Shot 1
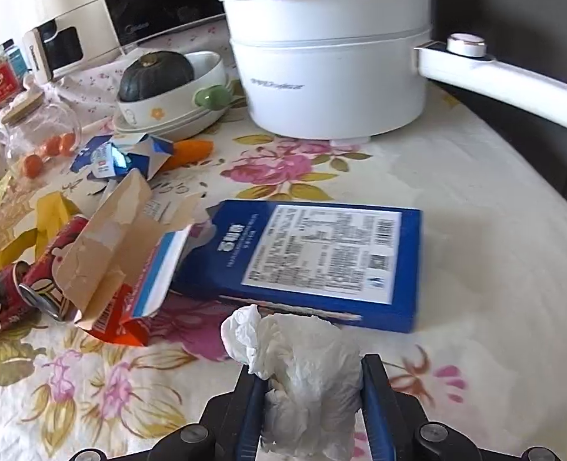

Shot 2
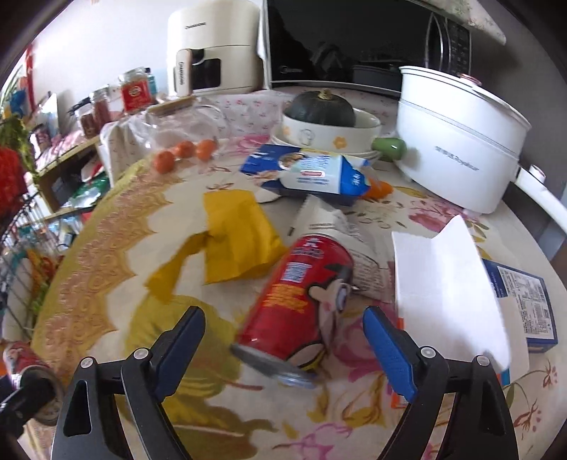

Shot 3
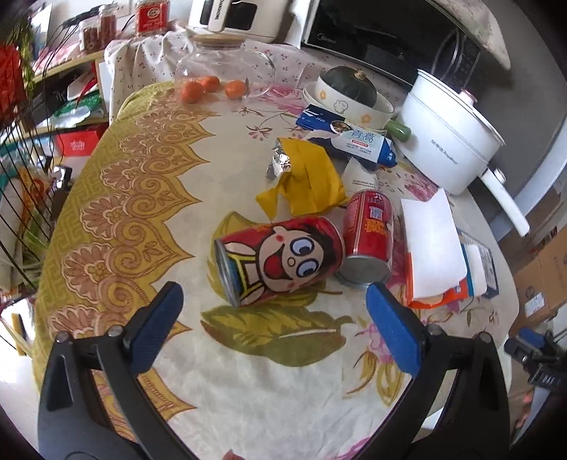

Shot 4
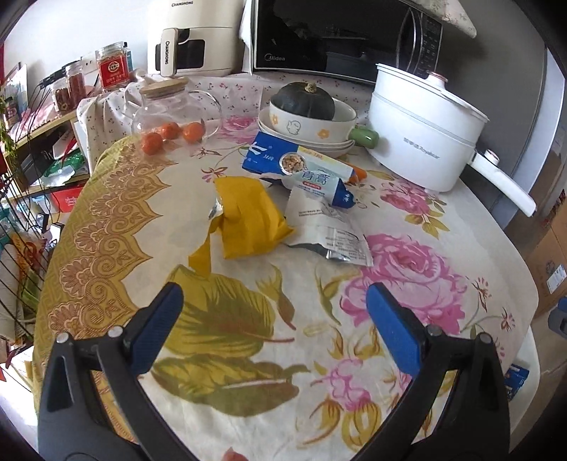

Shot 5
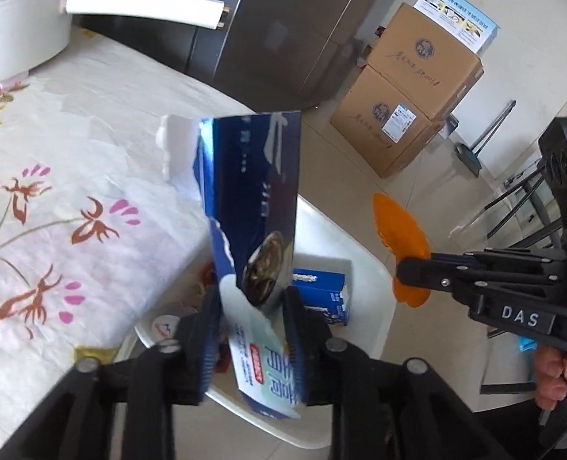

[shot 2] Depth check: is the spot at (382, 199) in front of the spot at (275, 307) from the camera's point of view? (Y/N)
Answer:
N
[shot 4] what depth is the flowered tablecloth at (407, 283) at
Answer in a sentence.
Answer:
The range from the camera to the flowered tablecloth at (407, 283) is 19.0 centimetres.
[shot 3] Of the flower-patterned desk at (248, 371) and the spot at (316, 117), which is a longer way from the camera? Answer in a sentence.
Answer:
Of the flower-patterned desk at (248, 371) and the spot at (316, 117), the more distant from the viewpoint is the spot at (316, 117).
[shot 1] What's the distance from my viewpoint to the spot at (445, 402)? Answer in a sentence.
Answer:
Relative to the camera, the spot at (445, 402) sits at a depth of 16.9 centimetres.
